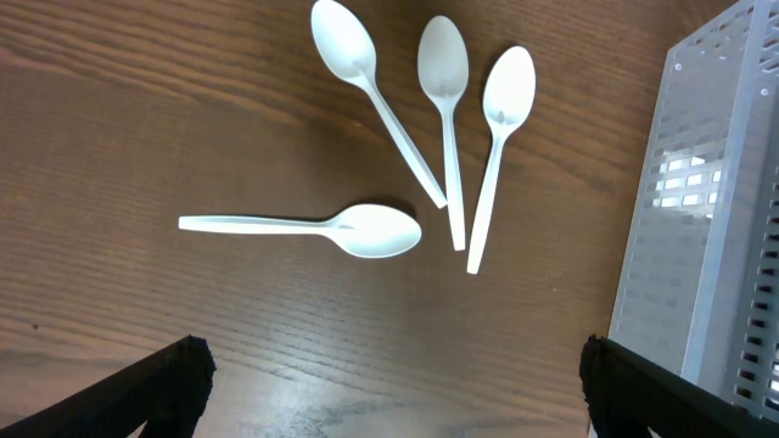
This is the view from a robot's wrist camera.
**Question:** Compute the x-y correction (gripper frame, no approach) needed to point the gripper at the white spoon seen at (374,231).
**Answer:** Shift 13mm left and 60mm down.

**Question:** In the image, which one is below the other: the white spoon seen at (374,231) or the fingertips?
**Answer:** In the image, the fingertips are below the white spoon seen at (374,231).

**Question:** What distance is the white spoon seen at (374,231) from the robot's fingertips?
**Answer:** It measures 188mm.

